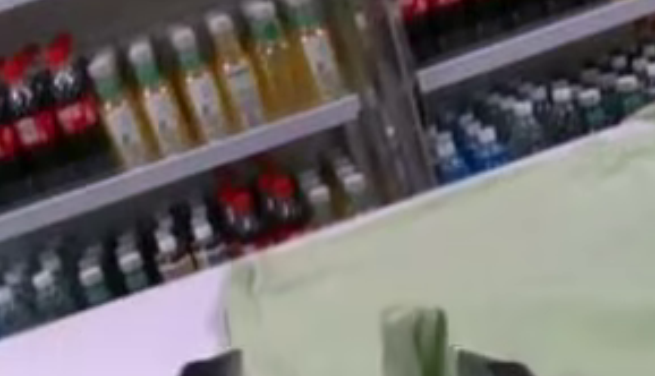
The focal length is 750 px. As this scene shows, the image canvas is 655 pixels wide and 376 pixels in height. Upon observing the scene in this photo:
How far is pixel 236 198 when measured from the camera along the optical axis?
1.373m

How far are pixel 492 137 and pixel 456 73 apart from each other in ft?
0.481

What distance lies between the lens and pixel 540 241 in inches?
16.56

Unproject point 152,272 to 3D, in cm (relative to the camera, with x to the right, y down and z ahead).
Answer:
(-32.4, 15.7, 137.2)

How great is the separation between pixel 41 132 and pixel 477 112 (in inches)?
33.68

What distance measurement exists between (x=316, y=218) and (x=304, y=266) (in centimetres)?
90.1

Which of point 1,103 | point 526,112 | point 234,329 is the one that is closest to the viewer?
point 234,329

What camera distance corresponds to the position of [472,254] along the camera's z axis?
1.406 feet

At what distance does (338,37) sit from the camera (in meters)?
1.326

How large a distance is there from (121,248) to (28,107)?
0.312 metres

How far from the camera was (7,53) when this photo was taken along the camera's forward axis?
150.9cm

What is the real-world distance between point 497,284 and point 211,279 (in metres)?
0.200

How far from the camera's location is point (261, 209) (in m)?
1.395

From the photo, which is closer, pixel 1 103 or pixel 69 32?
pixel 1 103

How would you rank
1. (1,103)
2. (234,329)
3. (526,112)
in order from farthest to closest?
(526,112) → (1,103) → (234,329)

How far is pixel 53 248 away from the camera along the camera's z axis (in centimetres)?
147.1

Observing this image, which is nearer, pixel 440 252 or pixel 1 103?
pixel 440 252

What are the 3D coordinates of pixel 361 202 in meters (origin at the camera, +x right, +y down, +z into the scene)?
(0.061, 0.027, 1.387)

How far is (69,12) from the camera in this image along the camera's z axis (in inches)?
59.67

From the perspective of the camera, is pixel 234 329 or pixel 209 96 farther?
pixel 209 96

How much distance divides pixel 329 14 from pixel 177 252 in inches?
19.80

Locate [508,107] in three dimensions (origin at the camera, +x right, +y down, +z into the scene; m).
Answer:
(0.347, -0.154, 1.453)

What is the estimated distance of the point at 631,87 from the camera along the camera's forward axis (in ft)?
4.735
